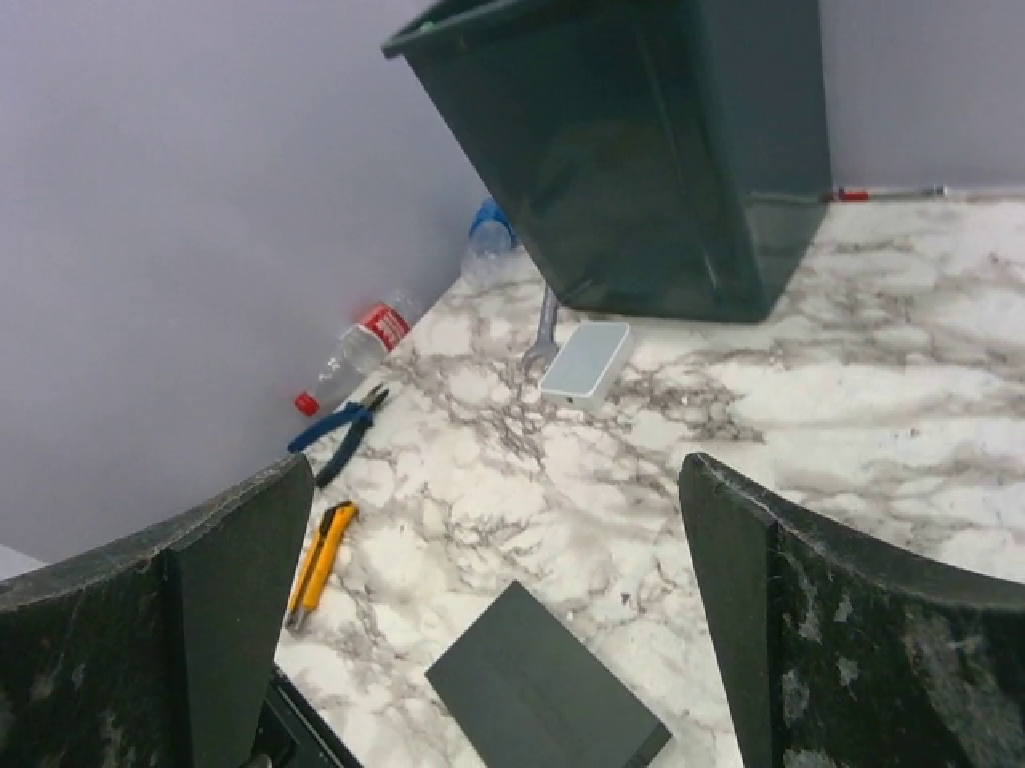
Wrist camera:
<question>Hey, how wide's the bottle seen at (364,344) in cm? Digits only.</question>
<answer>6.1</answer>
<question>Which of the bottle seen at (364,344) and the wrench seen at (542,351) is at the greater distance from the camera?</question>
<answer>bottle</answer>
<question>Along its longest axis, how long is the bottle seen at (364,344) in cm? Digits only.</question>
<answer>22.5</answer>
